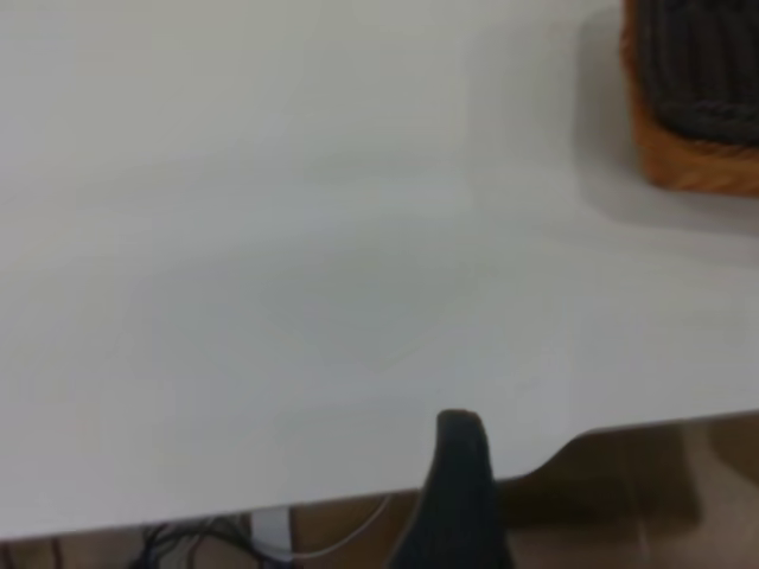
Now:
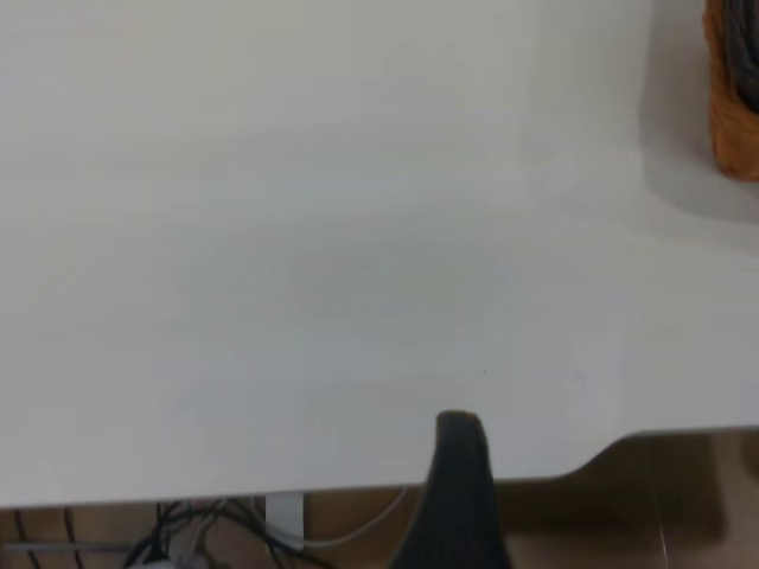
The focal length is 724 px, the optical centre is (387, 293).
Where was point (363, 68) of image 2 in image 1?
[314, 102]
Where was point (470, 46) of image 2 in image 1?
[414, 77]
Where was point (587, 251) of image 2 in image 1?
[532, 265]
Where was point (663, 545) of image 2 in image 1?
[642, 536]
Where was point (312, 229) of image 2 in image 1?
[274, 258]
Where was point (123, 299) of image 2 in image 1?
[97, 335]
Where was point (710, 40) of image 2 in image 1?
[630, 66]
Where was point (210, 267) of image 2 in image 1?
[178, 300]
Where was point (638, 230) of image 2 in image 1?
[578, 243]
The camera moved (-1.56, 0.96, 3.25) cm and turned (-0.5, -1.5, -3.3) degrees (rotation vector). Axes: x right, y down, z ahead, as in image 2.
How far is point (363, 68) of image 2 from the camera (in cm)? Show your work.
In image 1: (314, 102)
Lens distortion: small
Without the rotation = (314, 102) rotated by (0.5, 1.5, 3.3) degrees = (344, 92)
Shift in y = 92 - 68 = 24 px
Pixels from centre = 92 - 293 = -201 px
Depth = (focal length × move down - pixels from centre × move ahead) / shift = (724 × 0.96 - (-201) × 3.25) / 24 = (695.04 - (-653.25)) / 24 = 1348.29 / 24 = 56.2 cm
